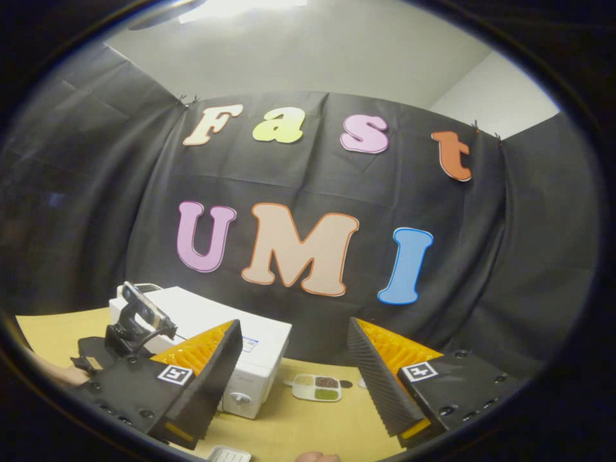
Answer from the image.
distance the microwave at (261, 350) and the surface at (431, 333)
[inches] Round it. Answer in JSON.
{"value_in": 26}
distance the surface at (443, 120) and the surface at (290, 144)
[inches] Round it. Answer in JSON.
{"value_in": 31}
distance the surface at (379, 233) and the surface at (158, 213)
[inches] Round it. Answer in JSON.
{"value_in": 36}
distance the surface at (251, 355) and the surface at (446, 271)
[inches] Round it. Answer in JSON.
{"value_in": 28}
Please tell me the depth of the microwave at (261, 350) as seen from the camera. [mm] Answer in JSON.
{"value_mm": 354}
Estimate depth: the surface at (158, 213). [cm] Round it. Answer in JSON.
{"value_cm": 75}
